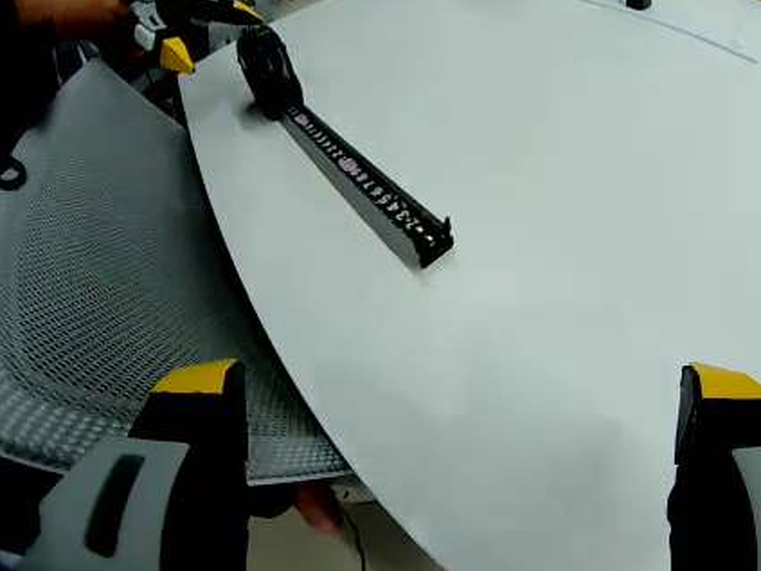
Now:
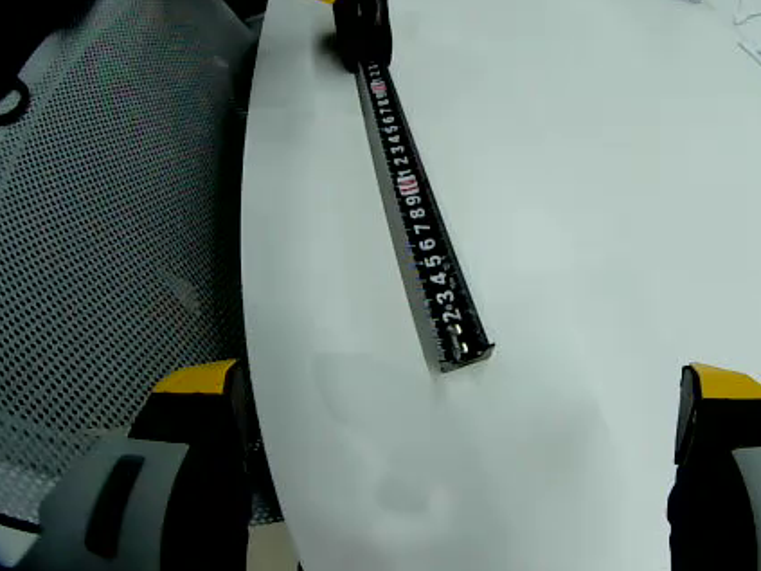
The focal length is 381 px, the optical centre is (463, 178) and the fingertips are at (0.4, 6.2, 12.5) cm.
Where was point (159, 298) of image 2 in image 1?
[172, 308]
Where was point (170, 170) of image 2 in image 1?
[151, 217]
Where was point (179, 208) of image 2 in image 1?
[166, 243]
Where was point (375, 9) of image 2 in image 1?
[281, 62]
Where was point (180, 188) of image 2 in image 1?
[163, 229]
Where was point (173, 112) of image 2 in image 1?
[140, 174]
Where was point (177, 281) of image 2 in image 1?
[183, 295]
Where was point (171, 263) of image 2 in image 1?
[174, 282]
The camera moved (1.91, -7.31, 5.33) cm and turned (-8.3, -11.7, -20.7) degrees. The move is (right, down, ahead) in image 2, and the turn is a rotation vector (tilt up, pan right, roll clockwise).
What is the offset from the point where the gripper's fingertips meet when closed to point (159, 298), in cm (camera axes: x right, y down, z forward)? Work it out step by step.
In image 1: (172, 308)
Lens distortion: too large to triangulate
Estimated depth ≈ 14.6 cm
Right of the camera ≈ -16.0 cm
Down from the camera ≈ 6.3 cm
Offset = (right, down, depth) - fingertips = (-16.0, 6.3, 14.6) - (0.4, 6.2, 12.5) = (-16.4, 0.1, 2.1) cm
Would the fingertips close on that exact spot? no
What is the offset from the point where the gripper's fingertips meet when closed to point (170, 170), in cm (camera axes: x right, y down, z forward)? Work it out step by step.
In image 1: (151, 217)
Lens distortion: too large to triangulate
Estimated depth ≈ 19.8 cm
Right of the camera ≈ -19.4 cm
Down from the camera ≈ -0.6 cm
Offset = (right, down, depth) - fingertips = (-19.4, -0.6, 19.8) - (0.4, 6.2, 12.5) = (-19.8, -6.8, 7.3) cm
Would the fingertips close on that exact spot? no
